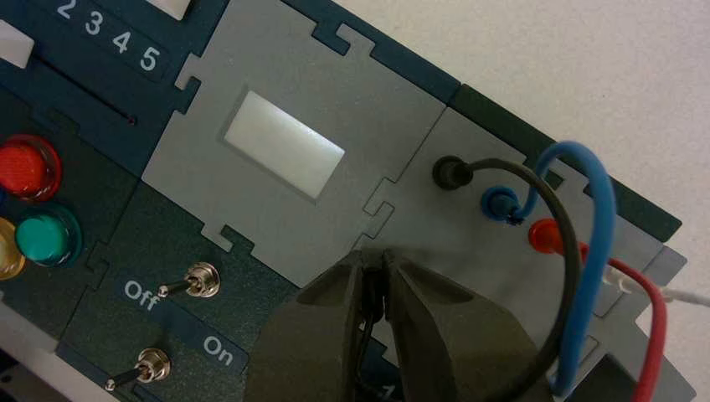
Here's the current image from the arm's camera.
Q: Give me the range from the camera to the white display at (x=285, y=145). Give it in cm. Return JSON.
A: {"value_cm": 15.2}
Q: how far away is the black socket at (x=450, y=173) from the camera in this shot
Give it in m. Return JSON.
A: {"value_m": 0.139}
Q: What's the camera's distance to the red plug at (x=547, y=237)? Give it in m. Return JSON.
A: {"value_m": 0.138}
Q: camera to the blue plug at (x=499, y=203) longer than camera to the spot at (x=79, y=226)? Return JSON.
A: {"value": false}
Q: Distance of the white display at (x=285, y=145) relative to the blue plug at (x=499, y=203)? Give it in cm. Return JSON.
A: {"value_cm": 9.0}
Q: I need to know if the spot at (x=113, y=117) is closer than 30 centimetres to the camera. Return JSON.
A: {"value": true}
